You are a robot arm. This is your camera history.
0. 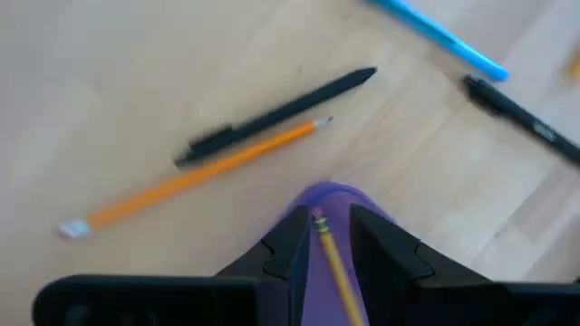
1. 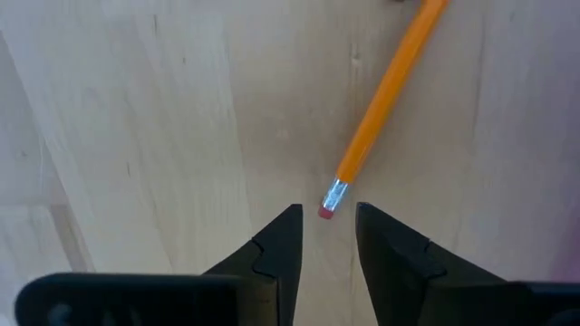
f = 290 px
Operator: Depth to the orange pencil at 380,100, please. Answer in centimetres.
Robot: Around 10.7 cm.
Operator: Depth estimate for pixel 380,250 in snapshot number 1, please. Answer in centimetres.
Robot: Looks like 7.9 cm.
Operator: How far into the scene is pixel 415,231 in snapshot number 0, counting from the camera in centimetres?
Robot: I'd estimate 22.1 cm.
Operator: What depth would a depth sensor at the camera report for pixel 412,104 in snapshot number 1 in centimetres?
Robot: Somewhere near 11.2 cm.
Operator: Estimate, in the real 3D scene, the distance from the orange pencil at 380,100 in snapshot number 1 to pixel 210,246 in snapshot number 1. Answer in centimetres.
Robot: Just about 10.3 cm.
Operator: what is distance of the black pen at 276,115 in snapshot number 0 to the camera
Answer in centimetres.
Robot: Estimated at 19.1 cm.
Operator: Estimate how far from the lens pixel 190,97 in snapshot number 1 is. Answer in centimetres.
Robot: The camera is 12.0 cm from pixel 190,97 in snapshot number 1.
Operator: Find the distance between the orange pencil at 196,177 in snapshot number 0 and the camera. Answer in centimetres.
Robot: Approximately 19.0 cm.
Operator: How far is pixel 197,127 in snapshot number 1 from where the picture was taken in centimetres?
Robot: About 12.4 cm from the camera.
